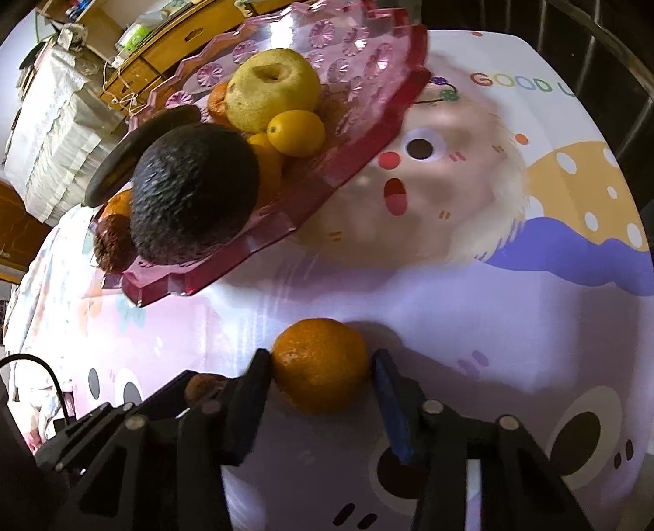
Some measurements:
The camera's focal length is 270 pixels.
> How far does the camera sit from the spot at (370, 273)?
Looks like 14.2 cm.
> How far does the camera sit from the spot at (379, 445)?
Looks like 11.3 cm.
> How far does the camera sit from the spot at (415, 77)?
Looks like 8.2 cm.
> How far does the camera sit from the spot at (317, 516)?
Looks like 10.8 cm.
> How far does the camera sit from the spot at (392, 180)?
Looks like 15.2 cm.
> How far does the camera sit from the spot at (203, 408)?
Looks like 7.0 cm.
